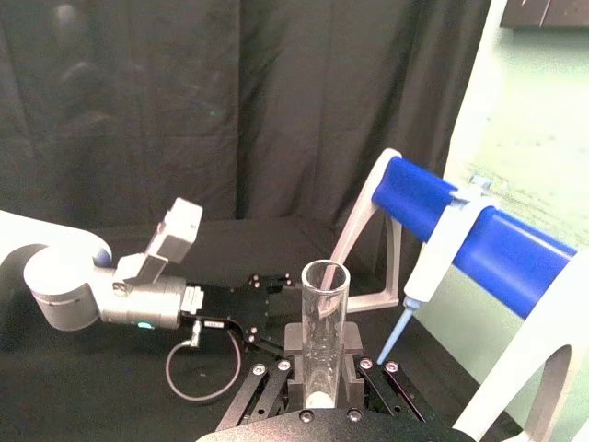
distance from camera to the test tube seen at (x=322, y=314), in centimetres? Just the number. 12.8
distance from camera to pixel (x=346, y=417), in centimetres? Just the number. 9.8
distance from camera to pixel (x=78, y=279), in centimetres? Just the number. 35.3
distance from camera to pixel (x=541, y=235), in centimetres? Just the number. 30.8
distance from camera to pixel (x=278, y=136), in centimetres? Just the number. 78.7
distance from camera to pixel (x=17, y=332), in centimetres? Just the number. 47.4
